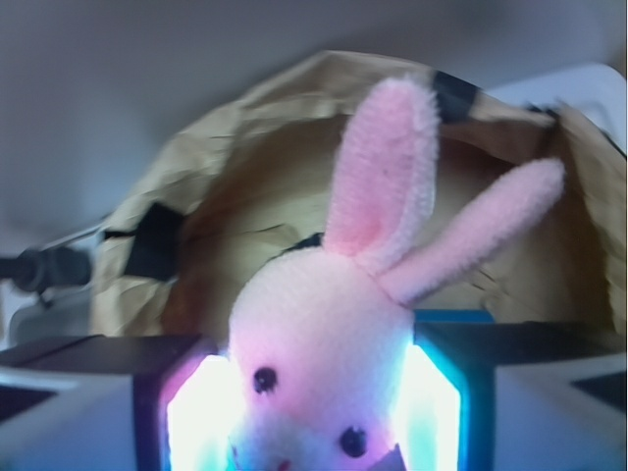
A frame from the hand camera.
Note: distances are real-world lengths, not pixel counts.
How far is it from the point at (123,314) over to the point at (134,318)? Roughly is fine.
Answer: 5 mm.
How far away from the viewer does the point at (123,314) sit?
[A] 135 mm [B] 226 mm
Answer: [A] 135 mm
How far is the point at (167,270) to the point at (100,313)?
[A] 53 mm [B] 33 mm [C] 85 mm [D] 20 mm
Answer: [B] 33 mm
